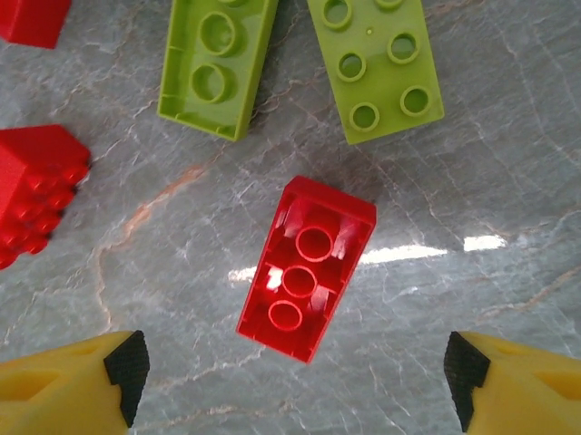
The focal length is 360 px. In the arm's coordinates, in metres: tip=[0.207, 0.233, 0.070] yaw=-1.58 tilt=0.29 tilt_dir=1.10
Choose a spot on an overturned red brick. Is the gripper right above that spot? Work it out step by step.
Overturned red brick: pixel (308, 266)
Going straight down, the gripper lands at: (321, 283)
Gap right in the picture ≈ -0.004 m
Gap up in the picture ≈ 0.006 m
Picture right, in the arm's axes = (cos(yaw), sin(yaw)) = (cos(-1.58), sin(-1.58)) = (-0.009, -1.000)
Picture up, in the arm's axes = (-sin(yaw), cos(yaw)) = (1.000, -0.009)
Move = gap right * picture right + gap up * picture up = -0.004 * (-0.009, -1.000) + 0.006 * (1.000, -0.009) = (0.006, 0.004) m
Goal = tip + move = (0.207, 0.233) + (0.006, 0.004) = (0.213, 0.237) m
Length of the move = sqrt(0.006^2 + 0.004^2) = 0.007 m
Lined up (within 0.02 m)? 0.007 < 0.02, so yes
